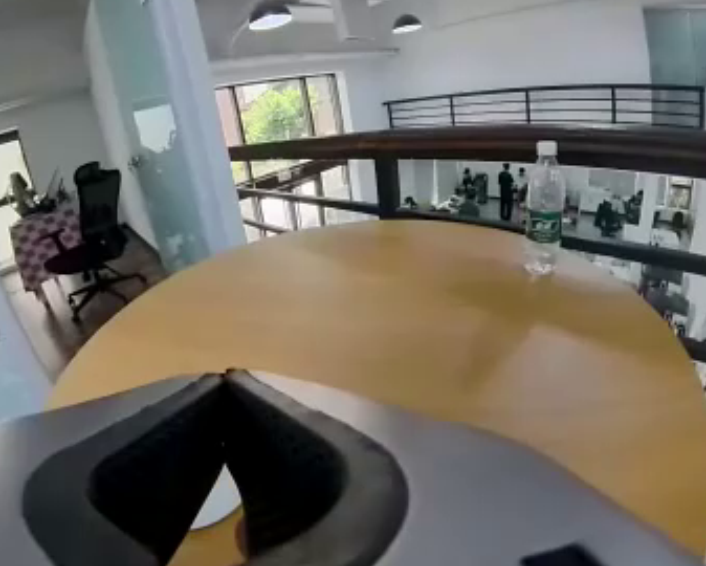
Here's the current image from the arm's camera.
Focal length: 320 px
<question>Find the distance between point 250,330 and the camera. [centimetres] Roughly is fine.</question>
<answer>53 cm.</answer>
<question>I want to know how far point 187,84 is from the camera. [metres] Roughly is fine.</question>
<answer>0.99 m.</answer>
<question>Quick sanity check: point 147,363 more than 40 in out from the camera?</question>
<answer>Nope.</answer>
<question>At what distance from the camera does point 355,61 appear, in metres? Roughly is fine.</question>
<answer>5.53 m.</answer>
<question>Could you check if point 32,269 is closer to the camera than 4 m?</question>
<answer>Yep.</answer>
